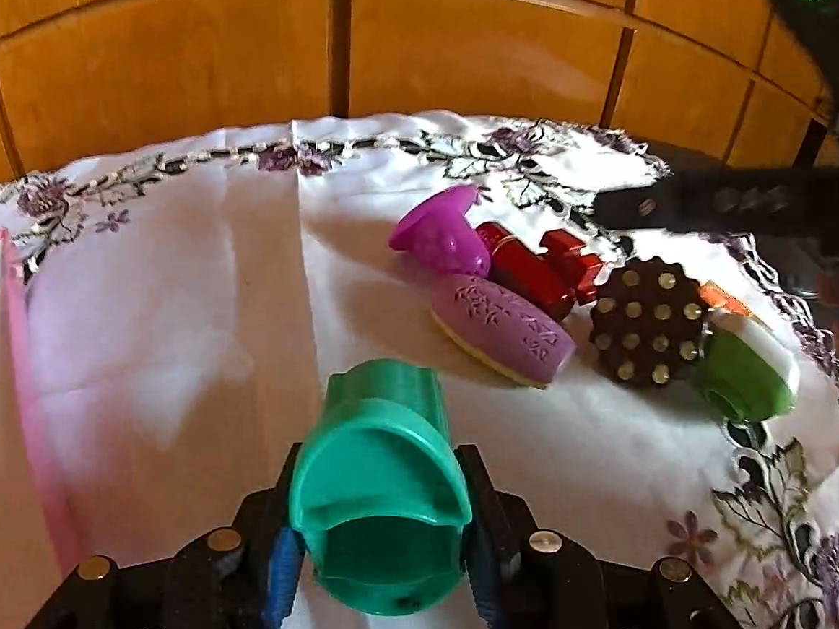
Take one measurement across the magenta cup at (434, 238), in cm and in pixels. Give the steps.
Physical size ≈ 4.8 cm
Opposite edges: (389, 247), (476, 230)
Apparent size = √((476 − 389)² + (247 − 230)²) = 89 px
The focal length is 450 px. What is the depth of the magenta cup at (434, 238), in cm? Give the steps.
Depth = focal length × physical size ÷ apparent size = 450 × 4.8 ÷ 89 = 24.3 cm
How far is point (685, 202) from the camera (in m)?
0.11
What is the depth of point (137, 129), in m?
0.39
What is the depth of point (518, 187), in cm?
32.9
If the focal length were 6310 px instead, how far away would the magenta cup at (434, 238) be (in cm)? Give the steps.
Depth = focal length × physical size ÷ apparent size = 6310 × 4.8 ÷ 89 = 340.3 cm
